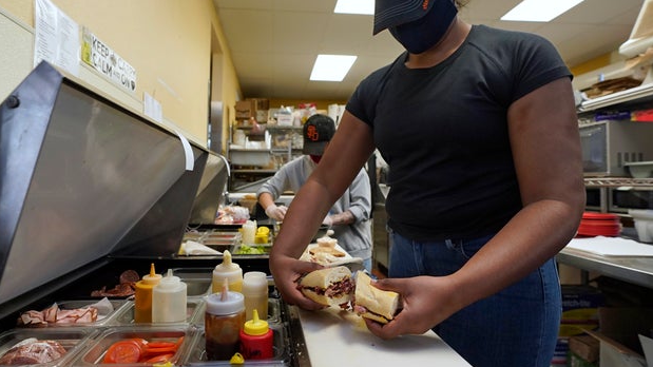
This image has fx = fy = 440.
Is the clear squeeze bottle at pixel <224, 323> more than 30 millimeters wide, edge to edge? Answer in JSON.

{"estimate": true}

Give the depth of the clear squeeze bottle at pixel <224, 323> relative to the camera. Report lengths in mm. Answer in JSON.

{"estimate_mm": 716}

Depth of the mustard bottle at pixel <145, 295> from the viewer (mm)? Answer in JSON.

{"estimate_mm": 866}

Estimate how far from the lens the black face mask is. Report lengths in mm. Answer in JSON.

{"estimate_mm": 810}

